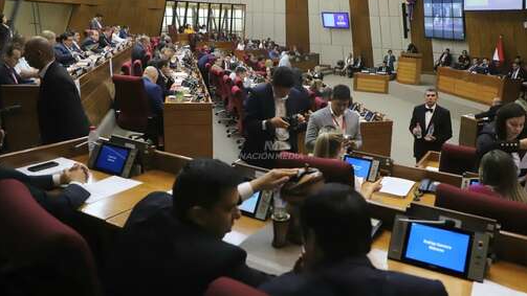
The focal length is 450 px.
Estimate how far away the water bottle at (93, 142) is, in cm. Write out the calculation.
Edges: (98, 128), (88, 154)
Physical span ≈ 19.8 cm
Span in the image = √((98 - 88)² + (154 - 128)²) = 28 px
Distance = focal length · physical span / span in the image = 450 · 19.8 / 28 = 318.2 cm
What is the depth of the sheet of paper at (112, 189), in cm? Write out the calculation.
Edges: (85, 202), (141, 182)
Physical span ≈ 35.8 cm
Span in the image = √((141 - 85)² + (202 - 182)²) = 59 px
Distance = focal length · physical span / span in the image = 450 · 35.8 / 59 = 273.1 cm
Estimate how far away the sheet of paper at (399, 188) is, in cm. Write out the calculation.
Edges: (380, 181), (412, 188)
Physical span ≈ 23.0 cm
Span in the image = √((412 - 380)² + (188 - 181)²) = 33 px
Distance = focal length · physical span / span in the image = 450 · 23.0 / 33 = 313.6 cm
